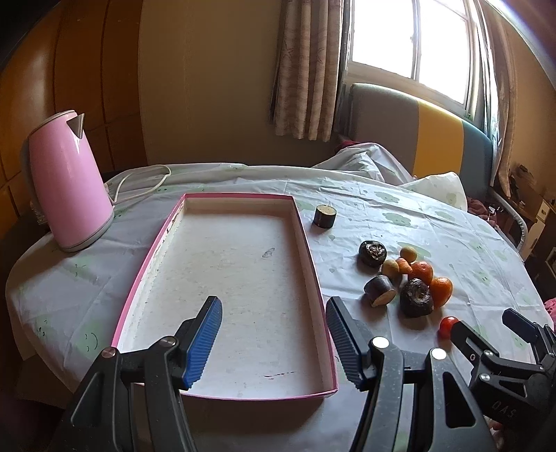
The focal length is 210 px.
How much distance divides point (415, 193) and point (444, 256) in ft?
0.920

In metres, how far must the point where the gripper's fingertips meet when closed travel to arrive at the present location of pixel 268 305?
0.094

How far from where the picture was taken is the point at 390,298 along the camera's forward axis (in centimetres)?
21.8

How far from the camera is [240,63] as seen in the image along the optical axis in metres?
0.948

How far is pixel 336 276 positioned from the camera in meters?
0.263

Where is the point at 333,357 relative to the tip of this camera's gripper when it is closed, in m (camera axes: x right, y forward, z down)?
(0.048, 0.017, 0.057)

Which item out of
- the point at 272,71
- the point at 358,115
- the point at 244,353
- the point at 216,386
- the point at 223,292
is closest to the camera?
the point at 216,386

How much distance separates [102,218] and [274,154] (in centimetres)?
116.5

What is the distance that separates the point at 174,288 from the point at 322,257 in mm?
194

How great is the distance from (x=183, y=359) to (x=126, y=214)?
394 mm

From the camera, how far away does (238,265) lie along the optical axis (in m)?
0.261

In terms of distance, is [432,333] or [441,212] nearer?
[432,333]

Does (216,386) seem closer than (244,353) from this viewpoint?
Yes

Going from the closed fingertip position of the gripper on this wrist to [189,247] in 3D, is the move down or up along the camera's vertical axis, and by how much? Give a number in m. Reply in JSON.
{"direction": "up", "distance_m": 0.029}

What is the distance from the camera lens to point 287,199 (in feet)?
1.154

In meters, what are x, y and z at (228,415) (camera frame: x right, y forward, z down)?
(-0.036, 0.130, 0.141)

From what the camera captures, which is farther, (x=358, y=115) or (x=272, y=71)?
(x=272, y=71)

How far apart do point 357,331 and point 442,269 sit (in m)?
0.321

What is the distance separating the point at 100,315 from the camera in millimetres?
180

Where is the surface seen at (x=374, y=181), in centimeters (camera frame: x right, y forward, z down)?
(26.9, 51.0, -16.3)

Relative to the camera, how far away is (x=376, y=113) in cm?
86.0

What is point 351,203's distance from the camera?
414 mm

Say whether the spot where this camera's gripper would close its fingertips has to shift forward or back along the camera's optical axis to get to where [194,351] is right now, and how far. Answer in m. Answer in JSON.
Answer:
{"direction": "back", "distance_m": 0.058}

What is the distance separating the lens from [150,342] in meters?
0.167

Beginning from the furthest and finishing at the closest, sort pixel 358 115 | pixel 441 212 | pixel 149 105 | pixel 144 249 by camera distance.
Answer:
pixel 149 105 → pixel 358 115 → pixel 441 212 → pixel 144 249

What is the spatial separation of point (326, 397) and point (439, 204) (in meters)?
0.591

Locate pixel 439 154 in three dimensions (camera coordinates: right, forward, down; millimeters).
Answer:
(964, 881, -510)
